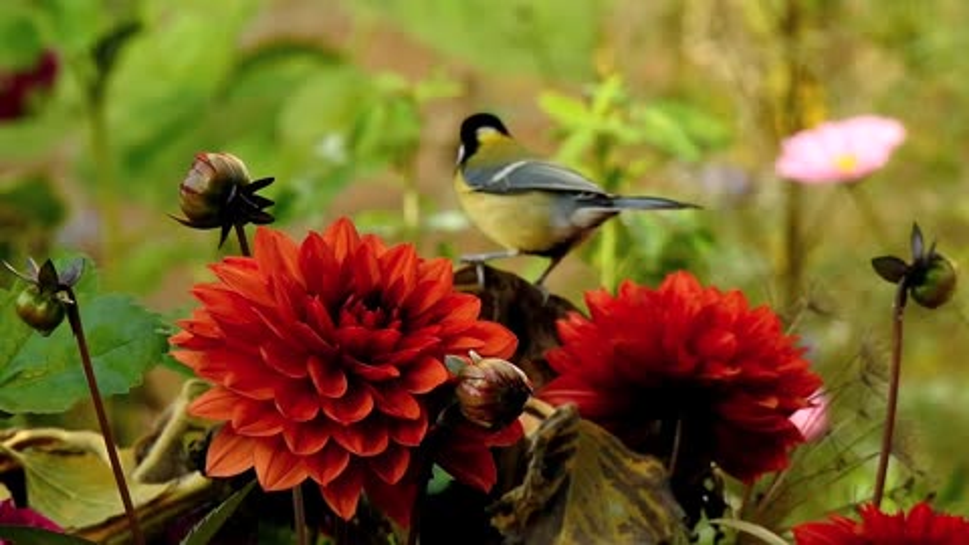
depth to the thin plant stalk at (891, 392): 5 ft
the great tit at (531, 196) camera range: 5 ft
